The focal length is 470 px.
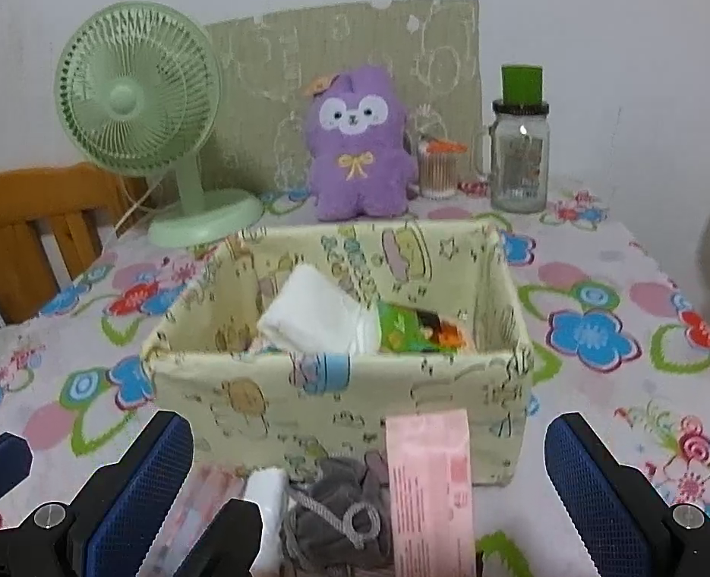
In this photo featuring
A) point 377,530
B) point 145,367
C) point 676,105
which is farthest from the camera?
point 676,105

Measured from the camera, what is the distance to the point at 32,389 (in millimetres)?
351

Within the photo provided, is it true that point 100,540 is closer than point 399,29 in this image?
Yes

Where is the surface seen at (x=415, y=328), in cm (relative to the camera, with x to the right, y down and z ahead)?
(4.0, 2.7, 30.9)

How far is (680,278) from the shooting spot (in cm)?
73.7

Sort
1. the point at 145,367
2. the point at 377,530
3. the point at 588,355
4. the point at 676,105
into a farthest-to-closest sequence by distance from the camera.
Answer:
the point at 676,105
the point at 588,355
the point at 145,367
the point at 377,530

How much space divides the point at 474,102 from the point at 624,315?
1.342 feet

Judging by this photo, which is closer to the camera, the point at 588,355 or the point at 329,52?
the point at 588,355

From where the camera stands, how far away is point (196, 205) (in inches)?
24.47

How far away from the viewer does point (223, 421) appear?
0.761 ft

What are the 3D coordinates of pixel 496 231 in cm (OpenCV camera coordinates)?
(9.5, -3.9, 30.3)

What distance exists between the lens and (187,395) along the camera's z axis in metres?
0.223

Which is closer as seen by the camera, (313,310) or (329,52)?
(313,310)

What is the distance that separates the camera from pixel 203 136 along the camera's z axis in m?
0.511

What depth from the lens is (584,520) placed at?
84 mm

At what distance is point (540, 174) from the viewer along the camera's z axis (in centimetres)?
53.4

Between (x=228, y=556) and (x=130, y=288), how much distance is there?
1.553 feet

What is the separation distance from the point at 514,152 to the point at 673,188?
0.373 m

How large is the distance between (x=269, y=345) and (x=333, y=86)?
0.422 meters

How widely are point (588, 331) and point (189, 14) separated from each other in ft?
2.232

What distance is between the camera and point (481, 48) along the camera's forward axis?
0.593 m

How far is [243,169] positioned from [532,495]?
640mm

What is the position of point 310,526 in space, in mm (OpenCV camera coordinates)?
(-21, 109, 195)
